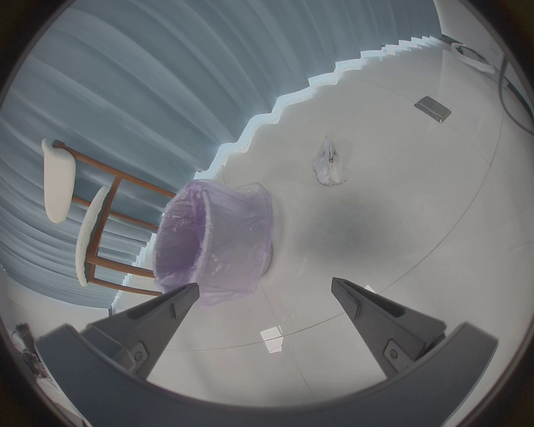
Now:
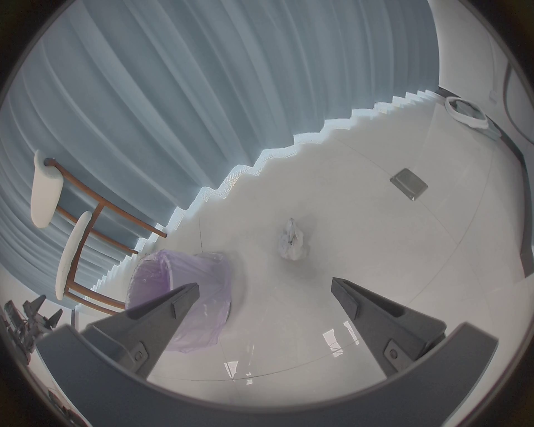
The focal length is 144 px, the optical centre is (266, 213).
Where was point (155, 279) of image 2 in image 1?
[187, 226]
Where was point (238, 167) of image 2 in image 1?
[255, 118]
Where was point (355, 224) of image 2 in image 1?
[391, 144]
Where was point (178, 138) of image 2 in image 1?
[192, 91]
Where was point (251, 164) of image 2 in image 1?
[269, 111]
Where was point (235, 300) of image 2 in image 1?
[277, 240]
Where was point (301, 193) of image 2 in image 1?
[329, 125]
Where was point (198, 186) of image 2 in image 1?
[216, 145]
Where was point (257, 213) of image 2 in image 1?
[285, 151]
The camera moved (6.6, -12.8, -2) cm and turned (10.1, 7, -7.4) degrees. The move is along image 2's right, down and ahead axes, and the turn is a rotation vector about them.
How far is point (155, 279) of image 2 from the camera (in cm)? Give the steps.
In image 1: (187, 226)
Lens distortion: too large to triangulate
Depth ≈ 33.2 cm
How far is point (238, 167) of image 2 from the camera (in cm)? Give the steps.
In image 1: (255, 118)
Lens distortion: too large to triangulate
Depth ≈ 76.8 cm
